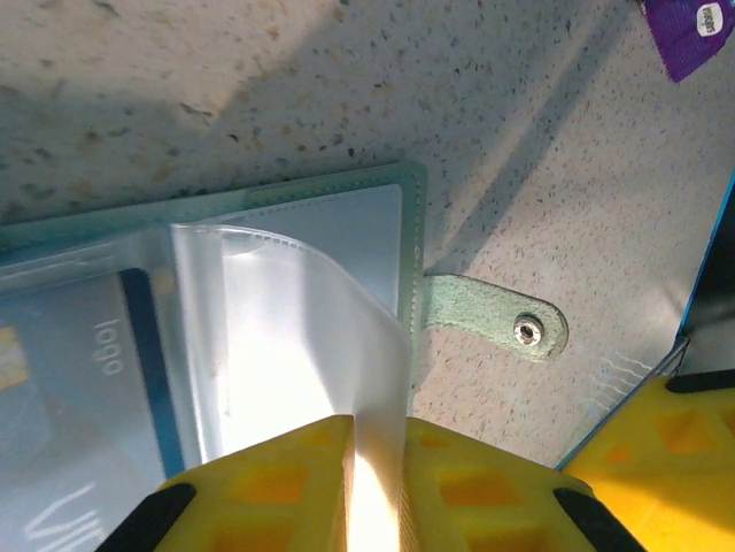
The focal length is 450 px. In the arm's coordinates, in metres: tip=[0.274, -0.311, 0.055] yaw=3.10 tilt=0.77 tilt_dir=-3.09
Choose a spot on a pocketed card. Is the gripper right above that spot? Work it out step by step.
Pocketed card: pixel (69, 380)
Where the gripper would land: (373, 439)
Error right in the image ≈ -0.045 m
Error up in the image ≈ 0.018 m
Image right, in the arm's axes = (cos(yaw), sin(yaw)) = (cos(3.10), sin(3.10)) = (-0.999, 0.042)
Image up, in the arm's axes = (-sin(yaw), cos(yaw)) = (-0.042, -0.999)
Move = error right × image right + error up × image up = -0.045 × (-0.999, 0.042) + 0.018 × (-0.042, -0.999) = (0.044, -0.020) m
Goal = tip + move = (0.274, -0.311) + (0.044, -0.020) = (0.318, -0.331) m
Distance to move = √(0.044² + (-0.020)²) = 0.048 m
Lined up (within 0.02 m)? 0.048 ≥ 0.02, so no
